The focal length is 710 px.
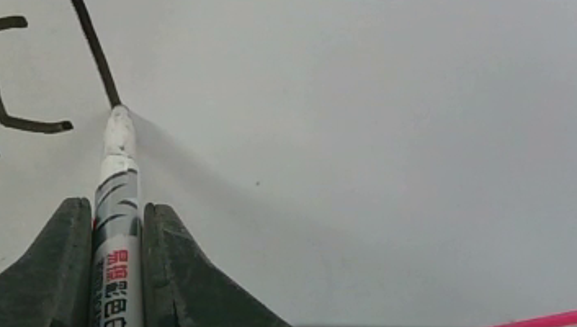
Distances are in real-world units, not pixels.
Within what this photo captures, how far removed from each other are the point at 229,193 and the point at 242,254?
0.077 ft

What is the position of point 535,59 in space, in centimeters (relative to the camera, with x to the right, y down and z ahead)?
(6.4, -2.8, 20.7)

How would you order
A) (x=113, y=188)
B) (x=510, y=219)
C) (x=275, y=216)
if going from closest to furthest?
(x=113, y=188)
(x=275, y=216)
(x=510, y=219)

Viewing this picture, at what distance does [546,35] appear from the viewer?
20.4cm

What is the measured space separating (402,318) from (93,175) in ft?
0.386

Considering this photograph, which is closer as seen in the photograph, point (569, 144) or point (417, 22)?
point (417, 22)

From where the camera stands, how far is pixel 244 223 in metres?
0.216

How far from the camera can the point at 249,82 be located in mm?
190

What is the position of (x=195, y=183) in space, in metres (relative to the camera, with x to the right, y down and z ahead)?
(-0.027, 0.006, 0.204)

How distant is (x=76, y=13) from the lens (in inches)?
6.61

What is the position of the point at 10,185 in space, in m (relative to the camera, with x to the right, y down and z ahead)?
(-0.078, 0.007, 0.190)

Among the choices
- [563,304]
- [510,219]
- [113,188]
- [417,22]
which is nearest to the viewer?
[113,188]

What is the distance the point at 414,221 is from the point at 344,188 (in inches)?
1.06

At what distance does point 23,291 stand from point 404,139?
0.466 ft

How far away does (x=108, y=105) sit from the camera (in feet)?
0.603

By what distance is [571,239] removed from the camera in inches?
9.76

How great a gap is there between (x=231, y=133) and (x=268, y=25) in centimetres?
3.3

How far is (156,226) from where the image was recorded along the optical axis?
123 millimetres

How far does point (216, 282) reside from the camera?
3.90 inches

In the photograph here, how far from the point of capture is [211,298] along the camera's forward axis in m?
0.093

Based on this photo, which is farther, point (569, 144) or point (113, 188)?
point (569, 144)

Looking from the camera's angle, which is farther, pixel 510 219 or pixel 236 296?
pixel 510 219
